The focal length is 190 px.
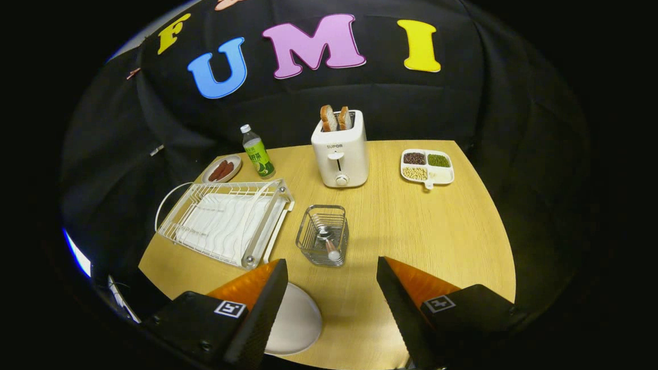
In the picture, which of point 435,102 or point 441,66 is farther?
point 435,102

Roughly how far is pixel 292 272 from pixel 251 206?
24.9cm

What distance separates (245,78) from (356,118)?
1.705 feet

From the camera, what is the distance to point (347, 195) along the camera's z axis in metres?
0.45

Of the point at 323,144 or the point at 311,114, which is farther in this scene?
the point at 311,114

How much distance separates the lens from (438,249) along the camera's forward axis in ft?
0.92

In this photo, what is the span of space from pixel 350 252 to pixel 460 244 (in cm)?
21.8

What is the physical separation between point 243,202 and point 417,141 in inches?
24.35

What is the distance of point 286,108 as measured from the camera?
68.7 cm

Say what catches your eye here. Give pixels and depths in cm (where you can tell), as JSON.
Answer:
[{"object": "white wire dish rack", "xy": [227, 219]}, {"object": "green-labelled bottle", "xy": [257, 151], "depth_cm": 52.8}, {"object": "round light-wood desk", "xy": [430, 232], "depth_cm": 31.5}, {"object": "white round plate", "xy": [296, 320], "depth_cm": 22.5}, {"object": "wire mesh basket", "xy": [323, 235]}]

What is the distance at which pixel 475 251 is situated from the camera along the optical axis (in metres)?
0.25

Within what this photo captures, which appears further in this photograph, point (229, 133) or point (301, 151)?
point (229, 133)

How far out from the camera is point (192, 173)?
973 mm

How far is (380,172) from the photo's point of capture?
49.6 cm

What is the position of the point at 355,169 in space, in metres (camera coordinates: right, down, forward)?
(0.061, -0.042, 0.429)

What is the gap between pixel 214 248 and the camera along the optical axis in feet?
1.25

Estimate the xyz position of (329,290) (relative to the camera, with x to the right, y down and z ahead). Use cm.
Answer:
(0.1, 20.6, 27.0)

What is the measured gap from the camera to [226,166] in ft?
2.29
